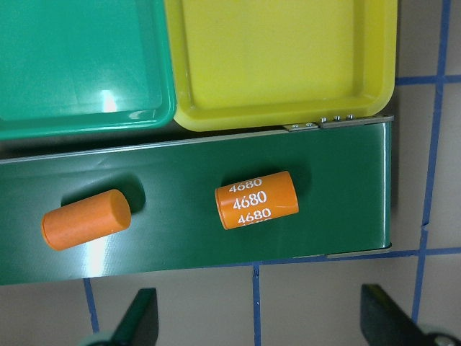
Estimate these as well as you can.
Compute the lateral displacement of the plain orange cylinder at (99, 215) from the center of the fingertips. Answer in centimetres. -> left: 15.3 centimetres
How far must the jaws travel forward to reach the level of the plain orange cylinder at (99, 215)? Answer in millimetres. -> roughly 193 millimetres
